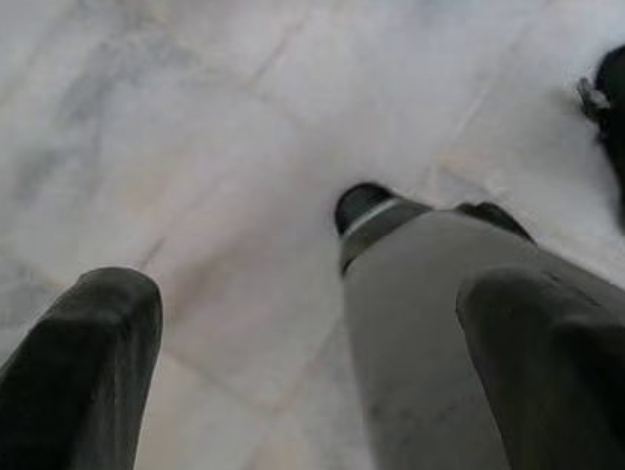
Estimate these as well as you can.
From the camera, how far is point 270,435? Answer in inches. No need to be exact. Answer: 25 inches
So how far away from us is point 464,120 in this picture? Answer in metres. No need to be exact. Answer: 0.60 metres
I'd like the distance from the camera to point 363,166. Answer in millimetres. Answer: 603 millimetres
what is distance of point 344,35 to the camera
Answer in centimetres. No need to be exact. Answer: 59 centimetres
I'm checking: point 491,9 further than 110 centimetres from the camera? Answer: no
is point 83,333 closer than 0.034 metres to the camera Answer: no
